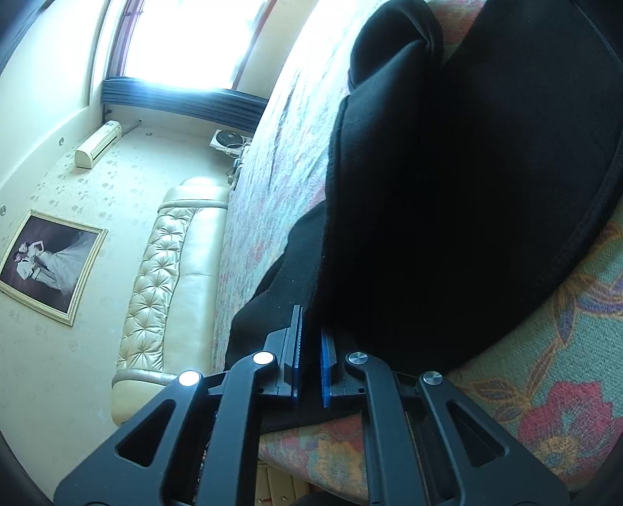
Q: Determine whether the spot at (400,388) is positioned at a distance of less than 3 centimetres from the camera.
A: no
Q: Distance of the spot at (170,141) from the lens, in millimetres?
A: 2489 millimetres
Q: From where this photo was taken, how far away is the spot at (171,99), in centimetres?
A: 217.6 centimetres
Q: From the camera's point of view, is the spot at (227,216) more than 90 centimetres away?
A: yes
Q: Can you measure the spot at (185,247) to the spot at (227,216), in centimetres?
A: 35.7 centimetres
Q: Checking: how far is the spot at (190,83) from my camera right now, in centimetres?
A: 219.7 centimetres
